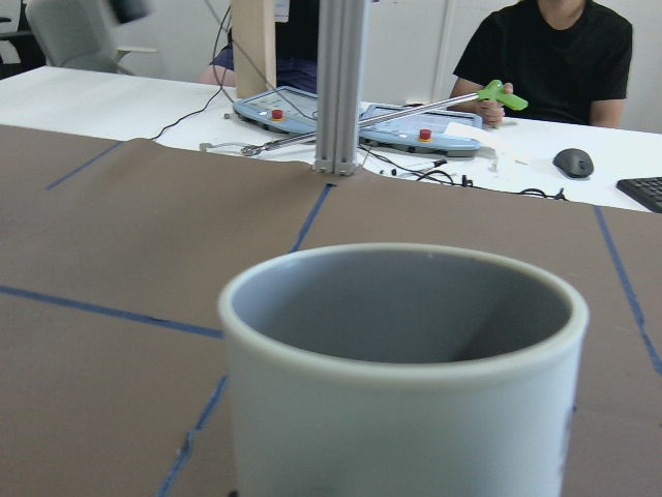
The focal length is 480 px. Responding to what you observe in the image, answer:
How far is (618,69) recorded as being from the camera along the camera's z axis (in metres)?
1.36

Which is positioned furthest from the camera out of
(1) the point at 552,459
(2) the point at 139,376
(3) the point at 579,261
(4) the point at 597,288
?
(3) the point at 579,261

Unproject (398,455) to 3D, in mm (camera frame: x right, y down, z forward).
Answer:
(19, 59, 135)

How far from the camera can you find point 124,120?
1.22m

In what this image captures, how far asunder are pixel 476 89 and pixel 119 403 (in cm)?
142.1

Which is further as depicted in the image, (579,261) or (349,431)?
(579,261)

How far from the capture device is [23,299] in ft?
1.66

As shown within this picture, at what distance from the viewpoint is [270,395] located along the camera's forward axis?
0.14 m

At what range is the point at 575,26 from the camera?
1.37 meters

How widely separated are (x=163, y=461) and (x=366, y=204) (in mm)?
442

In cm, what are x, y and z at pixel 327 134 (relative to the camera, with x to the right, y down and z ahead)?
(-0.8, -17.1, 72.5)

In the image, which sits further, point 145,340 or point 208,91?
point 208,91

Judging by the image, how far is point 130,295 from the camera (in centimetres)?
51.9

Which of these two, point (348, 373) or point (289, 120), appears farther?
point (289, 120)

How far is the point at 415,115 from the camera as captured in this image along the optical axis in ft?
3.99

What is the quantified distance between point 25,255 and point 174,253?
0.17 metres

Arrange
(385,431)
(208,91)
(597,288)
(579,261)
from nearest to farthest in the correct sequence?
(385,431), (597,288), (579,261), (208,91)

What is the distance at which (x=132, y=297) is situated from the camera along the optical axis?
51.6 centimetres

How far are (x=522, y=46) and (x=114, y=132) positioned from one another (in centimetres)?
117.1

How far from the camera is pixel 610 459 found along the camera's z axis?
0.38m

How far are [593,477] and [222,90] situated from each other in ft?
4.41

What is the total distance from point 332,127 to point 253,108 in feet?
1.90

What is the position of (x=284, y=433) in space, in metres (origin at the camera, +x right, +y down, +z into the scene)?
(-0.014, 0.056, 0.143)
